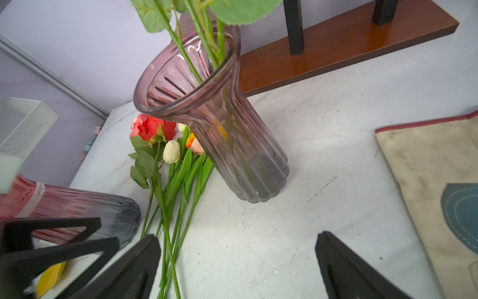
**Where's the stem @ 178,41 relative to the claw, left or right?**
left

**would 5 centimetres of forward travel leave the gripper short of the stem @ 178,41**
yes

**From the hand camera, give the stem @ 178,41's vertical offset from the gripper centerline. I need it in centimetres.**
up: 9.9

